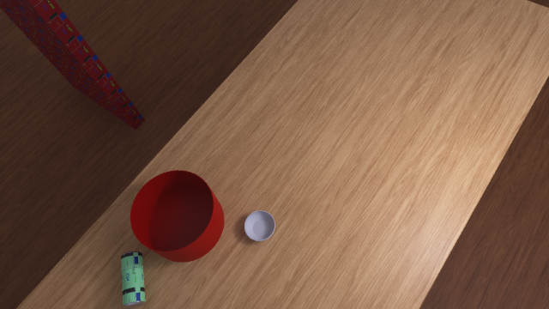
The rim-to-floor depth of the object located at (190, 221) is 11.4 centimeters.
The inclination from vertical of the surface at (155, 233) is 90 degrees.
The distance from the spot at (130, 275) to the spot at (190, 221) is 20.0 centimeters.
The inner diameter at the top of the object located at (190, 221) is 21.2 centimeters.
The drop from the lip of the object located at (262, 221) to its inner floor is 2.4 centimeters.
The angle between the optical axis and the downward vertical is 28 degrees.
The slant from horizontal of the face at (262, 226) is 0 degrees.
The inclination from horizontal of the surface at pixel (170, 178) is 90 degrees.
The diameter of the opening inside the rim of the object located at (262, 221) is 8.0 centimeters.
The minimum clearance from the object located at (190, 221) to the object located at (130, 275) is 2.9 centimeters.
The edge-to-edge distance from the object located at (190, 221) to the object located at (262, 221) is 6.2 centimeters.
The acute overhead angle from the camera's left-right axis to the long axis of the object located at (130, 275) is 77 degrees.
